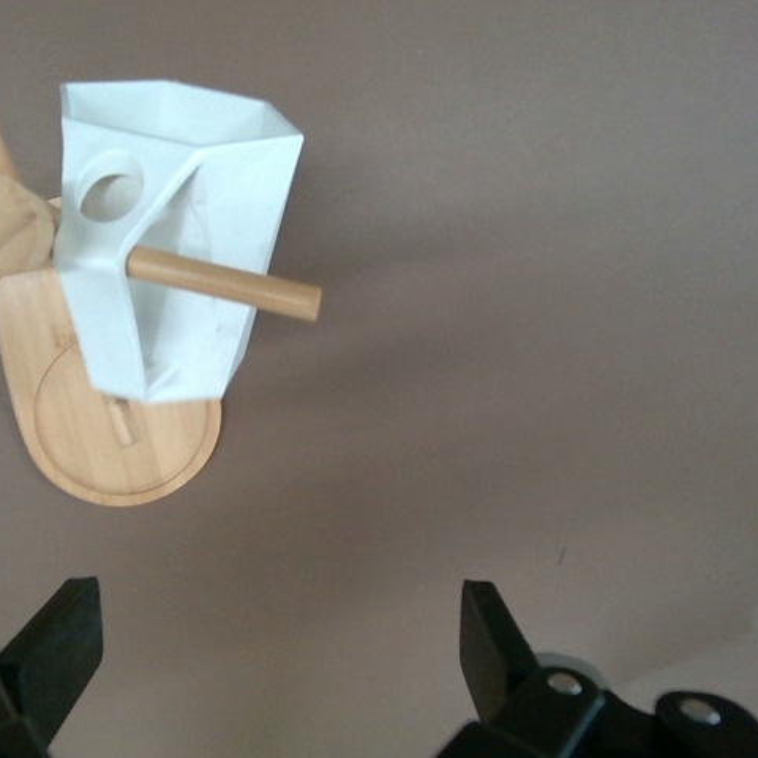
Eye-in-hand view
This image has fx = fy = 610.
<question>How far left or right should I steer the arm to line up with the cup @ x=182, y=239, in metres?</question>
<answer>Left: 0.032m</answer>
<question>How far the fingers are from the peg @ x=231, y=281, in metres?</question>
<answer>Approximately 0.092m</answer>
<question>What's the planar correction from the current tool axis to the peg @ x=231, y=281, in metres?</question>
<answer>Left: 0.014m / up: 0.090m</answer>
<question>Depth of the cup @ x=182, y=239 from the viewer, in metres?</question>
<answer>Approximately 0.187m</answer>
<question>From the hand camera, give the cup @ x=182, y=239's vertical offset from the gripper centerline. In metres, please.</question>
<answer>Up: 0.105m</answer>
